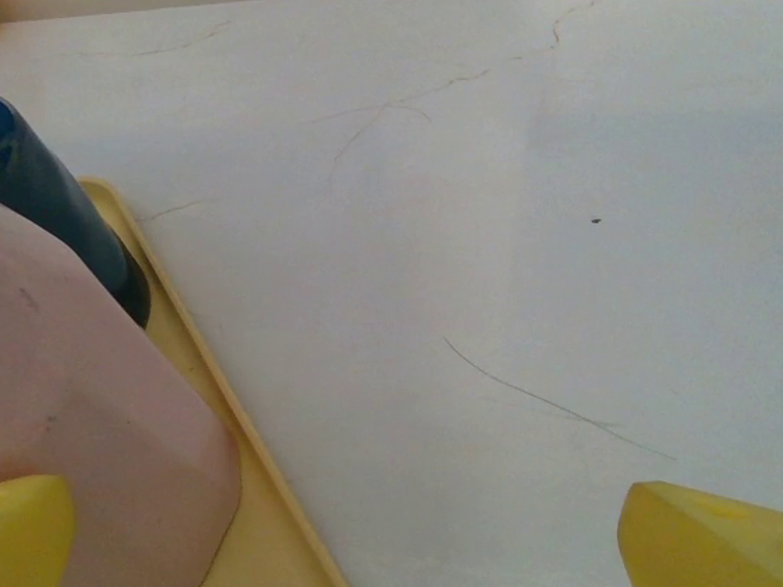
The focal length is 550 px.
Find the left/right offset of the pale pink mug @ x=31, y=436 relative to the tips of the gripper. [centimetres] 5.5 centimetres left to line up with the pale pink mug @ x=31, y=436.
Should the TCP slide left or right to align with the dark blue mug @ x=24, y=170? It's left for the dark blue mug @ x=24, y=170.
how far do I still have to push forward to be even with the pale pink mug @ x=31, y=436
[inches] Looks like 0.3 inches.
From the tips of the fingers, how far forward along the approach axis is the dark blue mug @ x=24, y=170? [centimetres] Around 9.2 centimetres to go.
